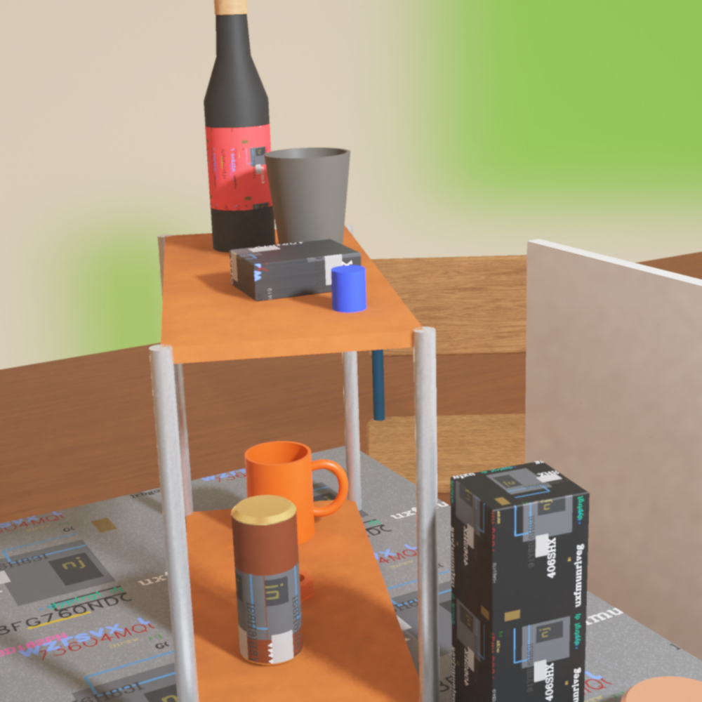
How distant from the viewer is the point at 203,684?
0.982 m

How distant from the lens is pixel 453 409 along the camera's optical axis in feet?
14.323

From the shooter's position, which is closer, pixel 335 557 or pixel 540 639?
pixel 540 639

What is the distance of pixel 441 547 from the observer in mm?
1238

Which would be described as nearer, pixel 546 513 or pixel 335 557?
pixel 546 513

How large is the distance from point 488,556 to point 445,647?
0.240 meters

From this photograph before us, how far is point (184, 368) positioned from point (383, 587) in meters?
3.898

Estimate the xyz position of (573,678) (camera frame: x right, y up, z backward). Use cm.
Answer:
(16.2, -23.9, -88.4)

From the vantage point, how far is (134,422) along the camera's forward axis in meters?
4.335

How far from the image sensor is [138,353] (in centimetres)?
519.0

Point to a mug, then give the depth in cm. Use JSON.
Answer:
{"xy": [292, 480], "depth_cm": 120.5}

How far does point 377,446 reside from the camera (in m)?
2.749

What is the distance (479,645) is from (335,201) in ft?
1.283

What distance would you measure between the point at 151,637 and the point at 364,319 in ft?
1.272

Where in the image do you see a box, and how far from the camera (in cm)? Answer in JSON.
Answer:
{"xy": [288, 268], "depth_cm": 95.0}

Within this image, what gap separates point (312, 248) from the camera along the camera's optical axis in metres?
0.990

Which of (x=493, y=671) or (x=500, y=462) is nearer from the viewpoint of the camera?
(x=493, y=671)

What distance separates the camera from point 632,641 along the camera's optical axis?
41.24 inches

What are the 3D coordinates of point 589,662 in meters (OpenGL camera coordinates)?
(0.200, -0.261, -1.018)
